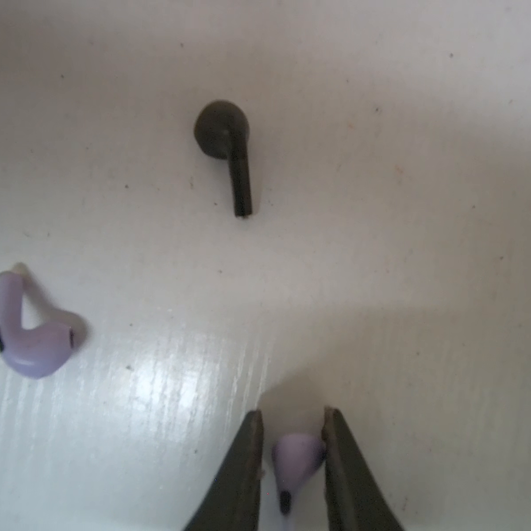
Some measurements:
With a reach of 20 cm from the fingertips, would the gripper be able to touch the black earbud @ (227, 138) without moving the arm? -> Yes
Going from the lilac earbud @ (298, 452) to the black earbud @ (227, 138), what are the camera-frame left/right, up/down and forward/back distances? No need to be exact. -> 2 cm to the left, 9 cm up, 1 cm back
